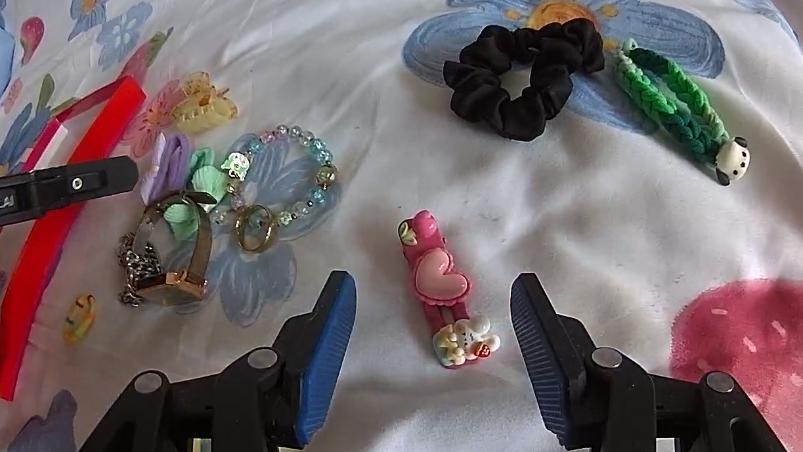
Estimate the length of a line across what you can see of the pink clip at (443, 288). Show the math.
Real size ≈ 1.8 cm
Edge pixels: (421, 300), (467, 277)
Apparent size = √((467 - 421)² + (300 - 277)²) = 51 px
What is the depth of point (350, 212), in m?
0.173
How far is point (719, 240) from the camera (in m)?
0.129
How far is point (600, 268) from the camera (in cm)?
13.5
